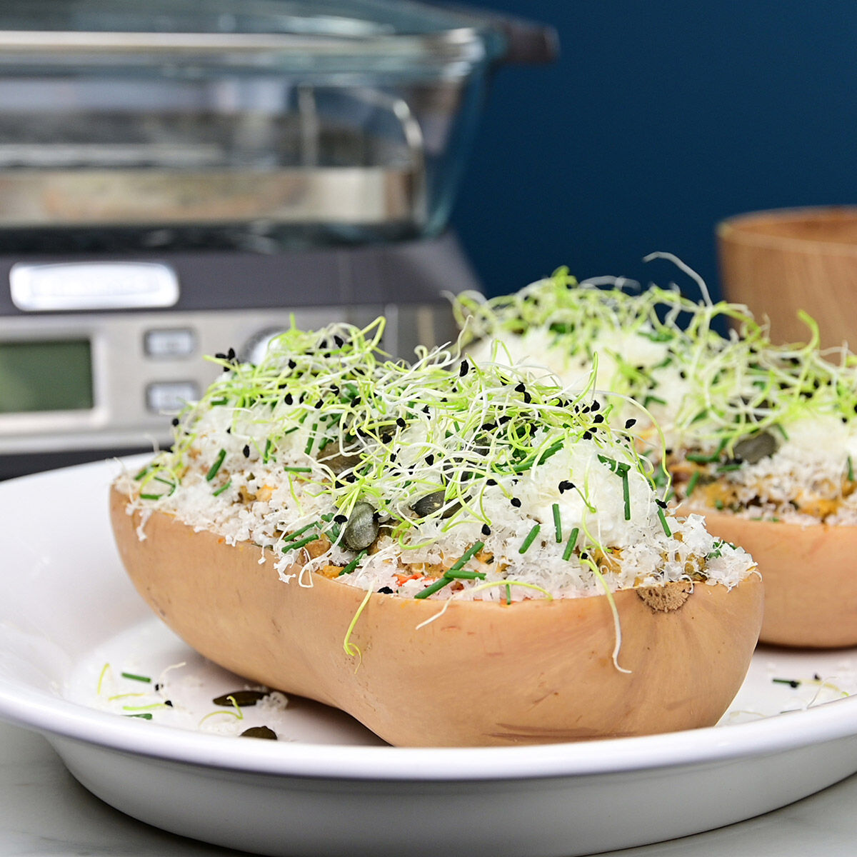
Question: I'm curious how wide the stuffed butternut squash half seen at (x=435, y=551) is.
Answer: 98 millimeters.

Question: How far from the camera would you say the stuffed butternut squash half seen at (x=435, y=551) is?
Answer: 469 millimeters.

